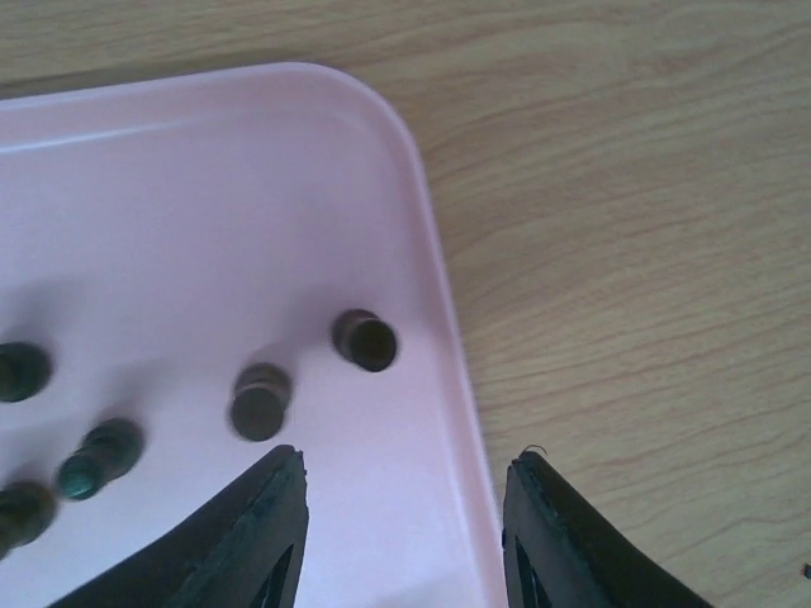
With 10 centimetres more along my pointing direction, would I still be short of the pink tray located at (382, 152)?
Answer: no
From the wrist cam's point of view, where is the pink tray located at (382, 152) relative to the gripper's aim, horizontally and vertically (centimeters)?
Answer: The sideways and vertical offset from the gripper's axis to the pink tray located at (382, 152) is 1.0 centimetres left and 4.8 centimetres up.
